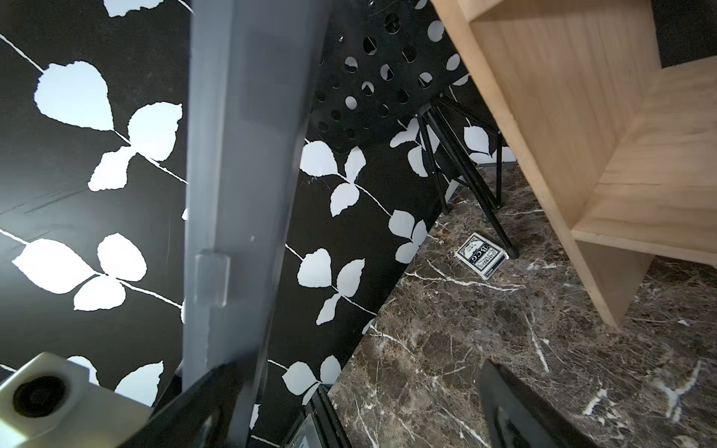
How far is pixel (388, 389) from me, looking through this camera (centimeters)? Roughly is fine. 53 cm
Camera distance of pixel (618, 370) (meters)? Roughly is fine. 0.32 m
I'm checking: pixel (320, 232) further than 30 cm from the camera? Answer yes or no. yes
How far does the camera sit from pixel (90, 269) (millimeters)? 432 mm
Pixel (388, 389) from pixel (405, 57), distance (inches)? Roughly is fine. 22 in
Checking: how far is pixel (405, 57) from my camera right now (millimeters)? 370 mm
